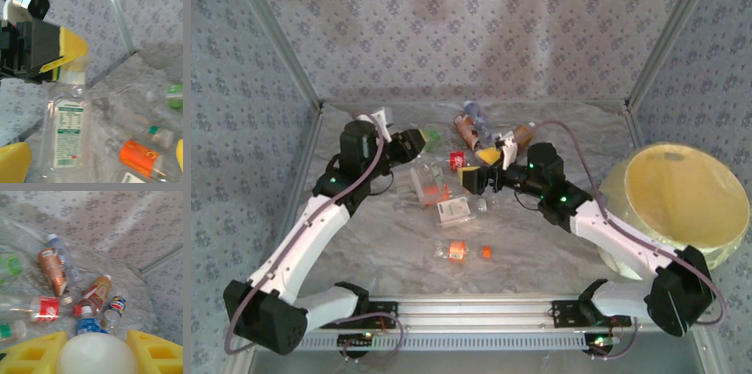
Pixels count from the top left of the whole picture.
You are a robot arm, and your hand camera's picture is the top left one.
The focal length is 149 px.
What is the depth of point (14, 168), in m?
0.078
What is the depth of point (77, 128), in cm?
17.5
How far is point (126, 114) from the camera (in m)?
0.498
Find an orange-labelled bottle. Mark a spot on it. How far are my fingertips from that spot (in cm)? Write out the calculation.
Where the fingertips would meet: at (103, 148), depth ≈ 9.3 cm
Orange-labelled bottle: at (139, 156), depth ≈ 31.0 cm
Forward = object depth − fingertip depth = 31.0 − 9.3 = 21.7 cm
Right of the fingertips ≈ 7.8 cm
Down from the fingertips ≈ 10.1 cm
Total distance = √(forward² + right² + down²) = √(21.7² + 7.8² + 10.1²) = 25.2 cm
